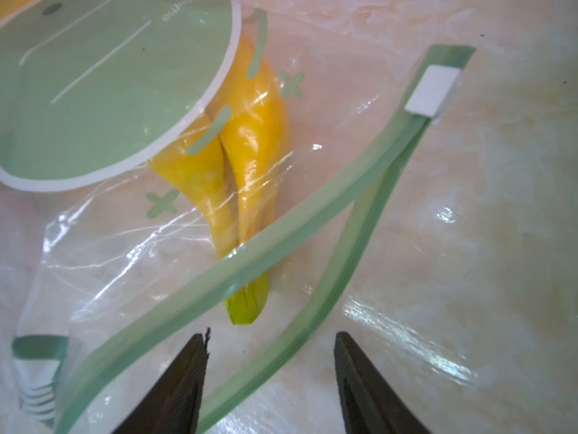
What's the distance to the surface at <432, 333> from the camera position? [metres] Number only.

0.140

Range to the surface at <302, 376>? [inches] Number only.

5.6

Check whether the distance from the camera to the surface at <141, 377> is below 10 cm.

No

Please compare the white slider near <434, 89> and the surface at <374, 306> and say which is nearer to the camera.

white slider near <434, 89>

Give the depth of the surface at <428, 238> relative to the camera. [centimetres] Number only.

15.1

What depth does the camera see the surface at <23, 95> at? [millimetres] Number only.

94

